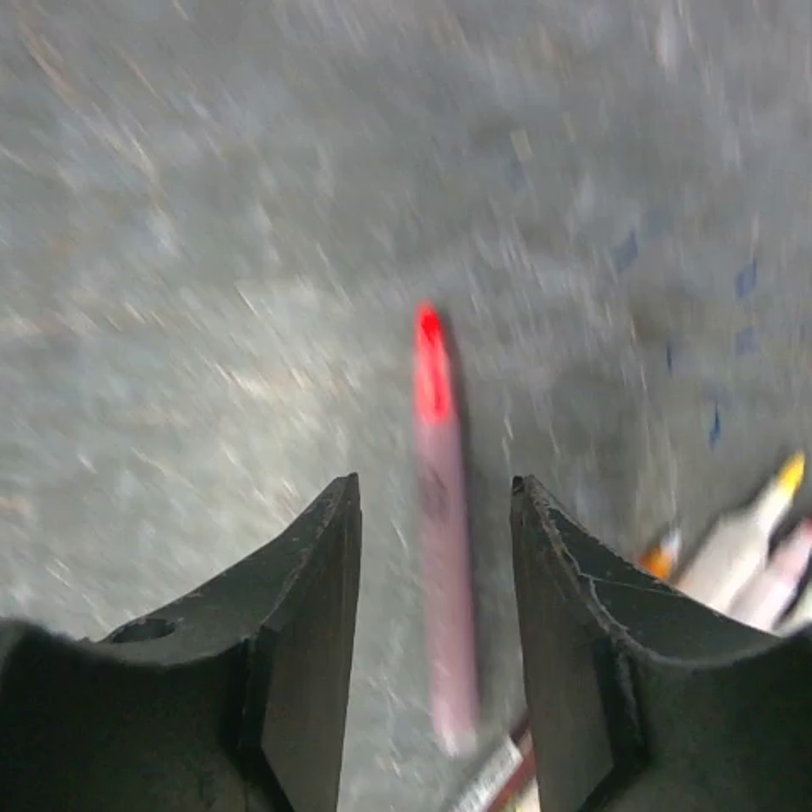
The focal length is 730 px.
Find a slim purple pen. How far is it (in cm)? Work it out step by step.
Position in the image: (435, 413)
Opposite edges: (428, 303), (458, 754)
Size in pixels = sqrt((458 - 428)^2 + (754 - 303)^2) = 452 px
Actual size ≈ 11.2 cm
Distance = focal length * actual size / size in pixels = 730 * 11.2 / 452 = 18.1 cm
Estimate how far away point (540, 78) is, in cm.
17.0
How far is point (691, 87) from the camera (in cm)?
16.6
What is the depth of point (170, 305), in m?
0.19
